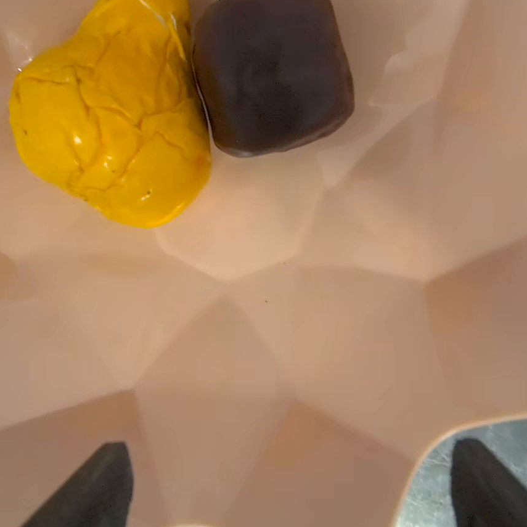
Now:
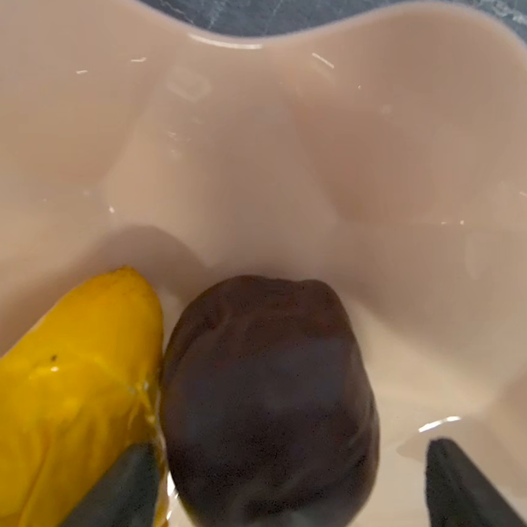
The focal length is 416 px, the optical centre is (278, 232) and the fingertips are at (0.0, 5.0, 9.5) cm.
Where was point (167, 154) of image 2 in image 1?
out of view
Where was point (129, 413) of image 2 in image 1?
[166, 46]
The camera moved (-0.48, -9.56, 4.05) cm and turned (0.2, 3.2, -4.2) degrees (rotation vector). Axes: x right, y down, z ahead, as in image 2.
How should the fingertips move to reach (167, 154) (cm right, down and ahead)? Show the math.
Match in image 1: out of view, so can't triangulate
Estimated depth ≈ 10.4 cm
Right of the camera ≈ -2.8 cm
Down from the camera ≈ -1.8 cm
Offset = (right, down, depth) - fingertips = (-2.8, -1.8, 10.4) - (0.0, 5.0, 9.5) = (-2.8, -6.8, 0.9) cm
Would the fingertips close on that exact spot? no
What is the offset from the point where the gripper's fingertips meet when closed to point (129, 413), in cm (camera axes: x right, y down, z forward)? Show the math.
Match in image 1: (166, 46)
Lens distortion: small
With the camera's turn undone = (166, 46) rotated by (-0.2, -3.2, 4.2) degrees = (155, 36)
Disparity in y = 36 - 413 = -377 px
Pixels from centre = 36 - 232 = -196 px
Depth = (focal length * move down - pixels from centre * move ahead) / disparity = (416 * (-9.56) - (-196) * 4.05) / (-377) = (-3976.96 - (-793.8)) / (-377) = -3183.16 / (-377) = 8.4 cm
Right of the camera ≈ -3.0 cm
Down from the camera ≈ 3.5 cm
Offset = (right, down, depth) - fingertips = (-3.0, 3.5, 8.4) - (0.0, 5.0, 9.5) = (-3.0, -1.5, -1.1) cm
Would the fingertips close on that exact spot? no
